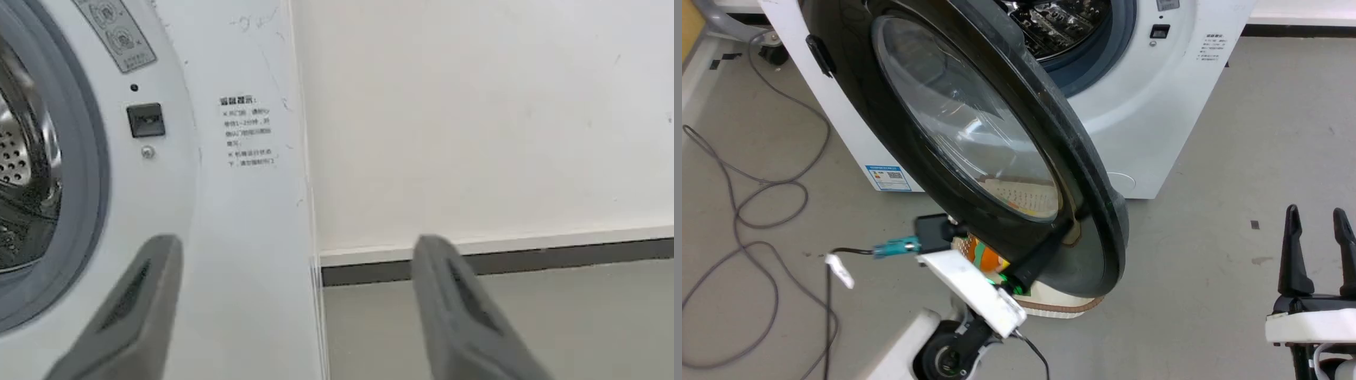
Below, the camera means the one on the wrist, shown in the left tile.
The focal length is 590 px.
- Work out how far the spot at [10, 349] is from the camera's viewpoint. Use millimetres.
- The camera is 453 mm from the spot at [10, 349].
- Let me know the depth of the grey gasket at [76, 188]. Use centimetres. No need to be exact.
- It's 39 cm away.
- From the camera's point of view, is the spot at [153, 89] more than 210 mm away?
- Yes.
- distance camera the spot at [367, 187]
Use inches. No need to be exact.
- 37 in or so.
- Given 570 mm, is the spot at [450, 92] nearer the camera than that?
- No.
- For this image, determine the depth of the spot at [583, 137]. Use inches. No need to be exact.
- Looks like 36 in.
